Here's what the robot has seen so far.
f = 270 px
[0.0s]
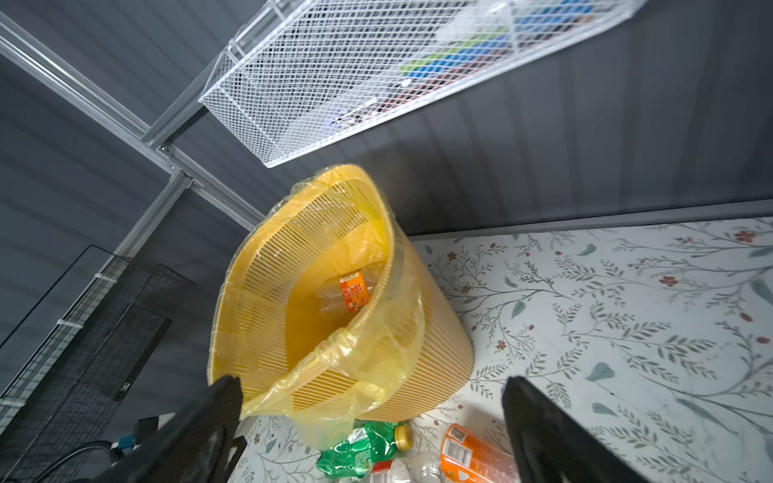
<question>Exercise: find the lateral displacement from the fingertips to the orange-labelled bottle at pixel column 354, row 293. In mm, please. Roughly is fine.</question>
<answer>27 millimetres to the left</answer>
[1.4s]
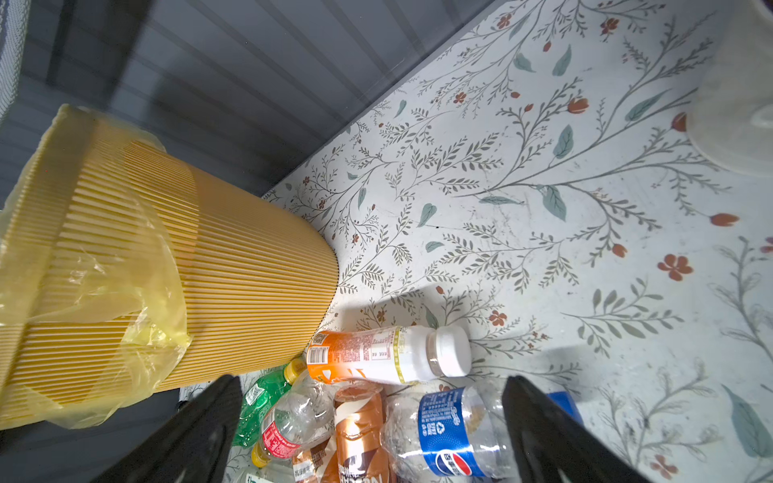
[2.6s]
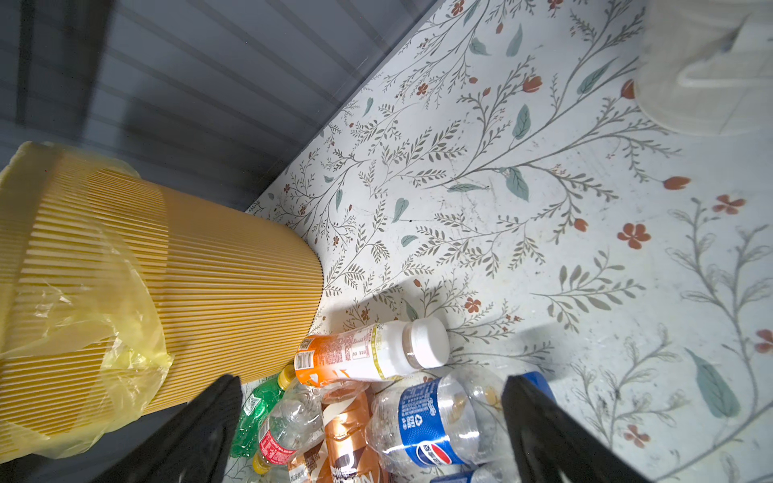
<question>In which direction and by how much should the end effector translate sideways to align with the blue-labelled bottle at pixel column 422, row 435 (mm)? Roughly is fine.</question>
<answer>41 millimetres to the right</answer>
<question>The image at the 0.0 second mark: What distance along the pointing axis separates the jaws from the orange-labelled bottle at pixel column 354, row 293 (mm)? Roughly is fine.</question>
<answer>296 millimetres</answer>
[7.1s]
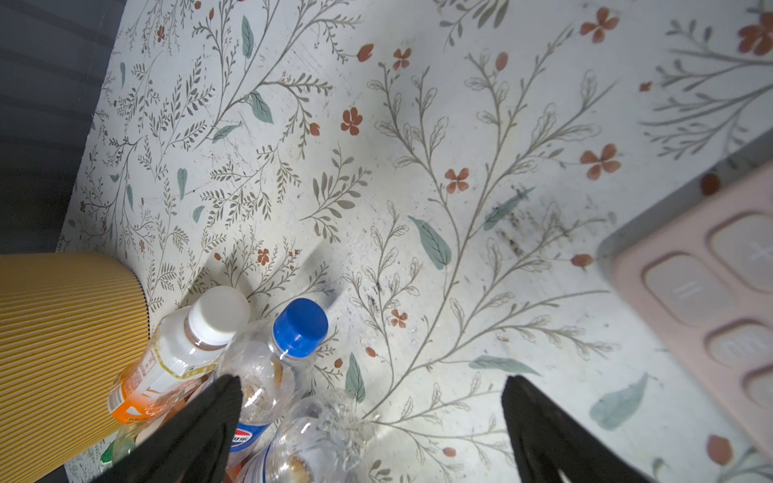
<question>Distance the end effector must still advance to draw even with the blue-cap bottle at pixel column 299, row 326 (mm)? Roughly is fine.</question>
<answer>60 millimetres</answer>
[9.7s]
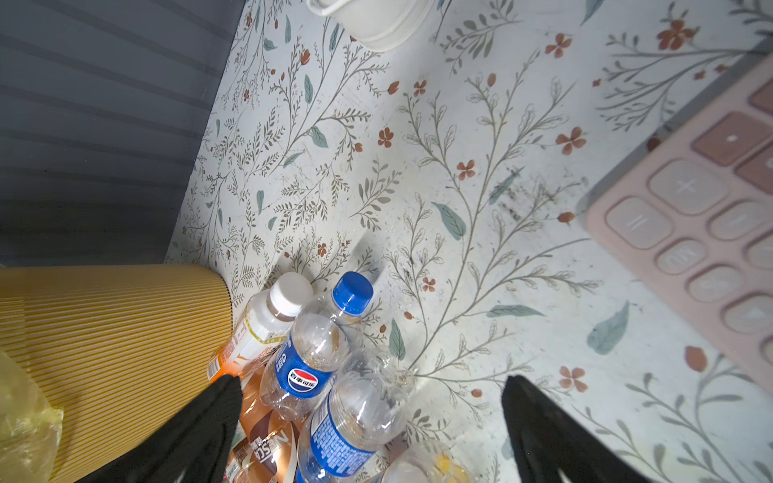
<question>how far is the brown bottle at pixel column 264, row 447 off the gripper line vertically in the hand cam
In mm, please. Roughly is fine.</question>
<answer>210 millimetres down</answer>
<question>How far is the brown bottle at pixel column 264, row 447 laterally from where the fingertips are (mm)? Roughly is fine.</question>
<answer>105 millimetres to the left</answer>
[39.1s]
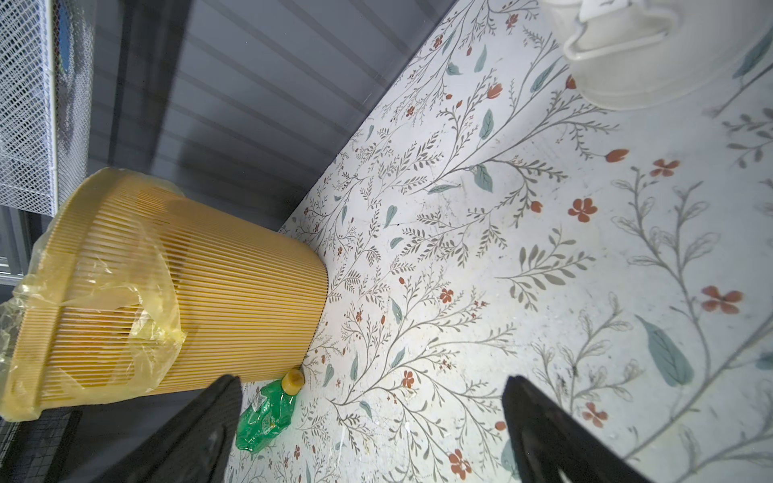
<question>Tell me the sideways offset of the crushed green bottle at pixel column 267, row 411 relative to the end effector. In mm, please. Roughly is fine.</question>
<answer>161 millimetres to the left</answer>
